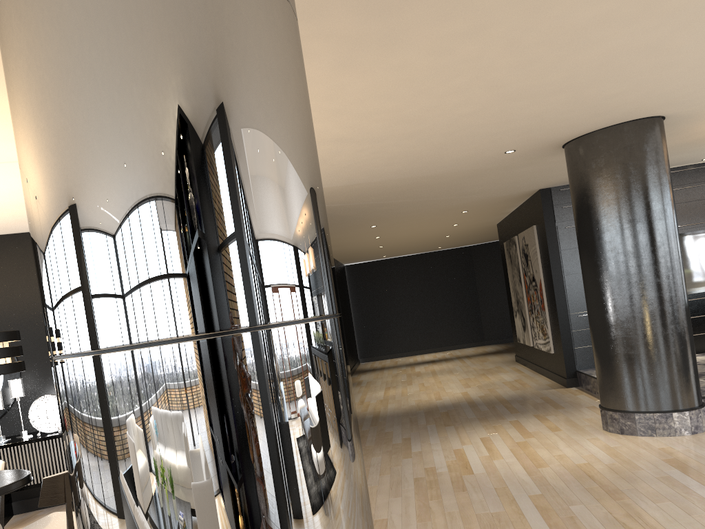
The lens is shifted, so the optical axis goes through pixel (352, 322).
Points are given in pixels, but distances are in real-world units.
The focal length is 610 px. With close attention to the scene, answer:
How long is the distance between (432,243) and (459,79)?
10.6 metres

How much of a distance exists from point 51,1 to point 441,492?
4.32m

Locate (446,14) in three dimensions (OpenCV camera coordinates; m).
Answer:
(0.42, -1.38, 2.72)

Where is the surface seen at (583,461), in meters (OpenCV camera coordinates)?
(1.87, 1.12, 4.91)

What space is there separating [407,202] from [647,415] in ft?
12.7

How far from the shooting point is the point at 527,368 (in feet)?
35.3

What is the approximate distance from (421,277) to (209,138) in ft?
51.9

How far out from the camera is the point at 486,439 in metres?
6.14

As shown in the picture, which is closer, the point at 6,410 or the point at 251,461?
the point at 251,461

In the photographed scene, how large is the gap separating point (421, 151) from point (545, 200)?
3.67 m

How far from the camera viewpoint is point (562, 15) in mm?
2910

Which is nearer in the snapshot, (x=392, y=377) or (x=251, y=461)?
(x=251, y=461)

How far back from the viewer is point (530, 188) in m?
8.08

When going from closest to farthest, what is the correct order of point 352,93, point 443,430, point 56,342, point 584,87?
point 56,342 → point 352,93 → point 584,87 → point 443,430

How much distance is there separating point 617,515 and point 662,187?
293cm

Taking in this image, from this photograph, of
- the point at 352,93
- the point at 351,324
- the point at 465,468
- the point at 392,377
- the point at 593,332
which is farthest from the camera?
the point at 351,324

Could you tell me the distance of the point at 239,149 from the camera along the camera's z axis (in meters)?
0.93

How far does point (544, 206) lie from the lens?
8245mm

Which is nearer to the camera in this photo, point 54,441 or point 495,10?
point 495,10

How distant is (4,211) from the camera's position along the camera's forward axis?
5092 mm

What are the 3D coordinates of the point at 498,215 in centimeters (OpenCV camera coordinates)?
(254, -187, 1062)

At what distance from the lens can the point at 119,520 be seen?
92 cm

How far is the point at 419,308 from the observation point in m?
16.6
